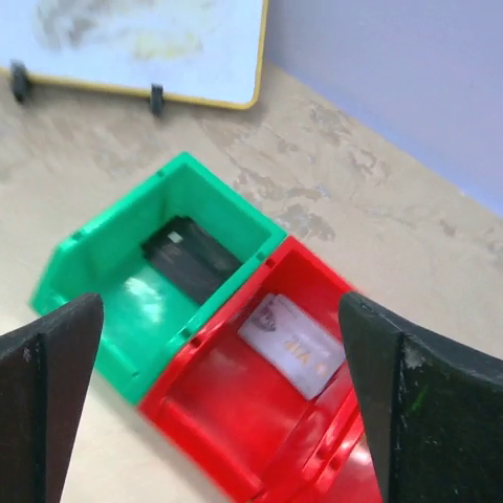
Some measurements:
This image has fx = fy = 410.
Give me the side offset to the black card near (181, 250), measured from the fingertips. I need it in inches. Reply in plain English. The left/right gap between the gripper fingers and the black card near (181, 250) measures 1.5 in to the left.
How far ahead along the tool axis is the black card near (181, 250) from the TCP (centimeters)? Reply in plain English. Only counting the approach direction, the black card near (181, 250) is forward of the fingertip plane by 16.9 cm.
